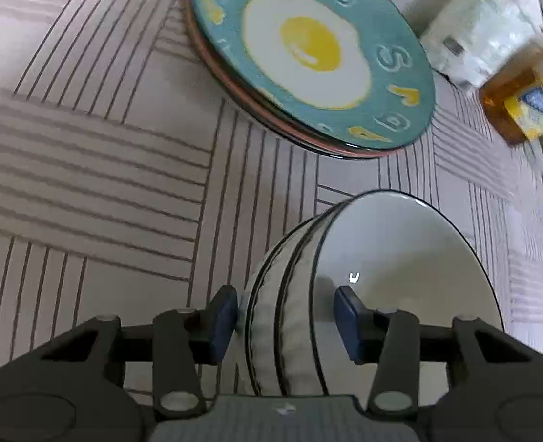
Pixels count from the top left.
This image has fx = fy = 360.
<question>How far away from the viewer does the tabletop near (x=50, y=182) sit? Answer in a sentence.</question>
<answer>The tabletop near (x=50, y=182) sits about 16.1 cm away.</answer>
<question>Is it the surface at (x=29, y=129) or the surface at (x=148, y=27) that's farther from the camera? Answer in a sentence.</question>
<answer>The surface at (x=148, y=27) is the farther one.</answer>
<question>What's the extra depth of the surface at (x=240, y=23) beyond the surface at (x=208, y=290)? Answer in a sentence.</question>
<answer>I'd say 2.9 cm.</answer>
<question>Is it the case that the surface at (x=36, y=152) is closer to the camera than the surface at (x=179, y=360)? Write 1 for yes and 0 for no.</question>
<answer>0</answer>
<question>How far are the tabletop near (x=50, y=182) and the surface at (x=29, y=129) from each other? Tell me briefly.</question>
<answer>Close to 3.4 cm.</answer>
